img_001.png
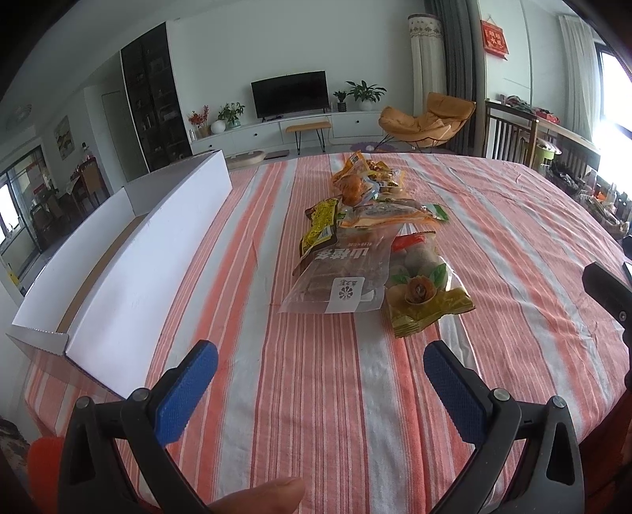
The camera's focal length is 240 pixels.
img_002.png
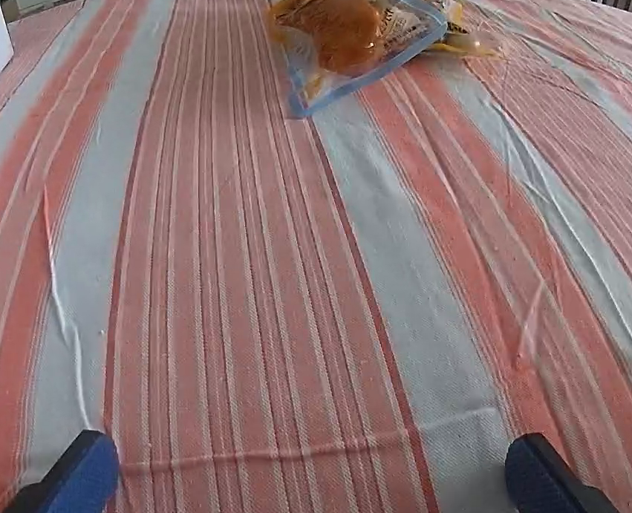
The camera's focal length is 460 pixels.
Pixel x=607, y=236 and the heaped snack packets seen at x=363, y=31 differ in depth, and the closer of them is pixel x=607, y=236.
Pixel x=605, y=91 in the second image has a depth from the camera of 274 mm.
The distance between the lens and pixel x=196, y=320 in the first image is 259 mm.
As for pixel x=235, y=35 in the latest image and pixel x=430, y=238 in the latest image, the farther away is pixel x=235, y=35 in the latest image.
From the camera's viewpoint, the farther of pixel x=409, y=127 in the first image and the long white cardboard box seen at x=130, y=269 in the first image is pixel x=409, y=127 in the first image.
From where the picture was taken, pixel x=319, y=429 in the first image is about 158 mm away.
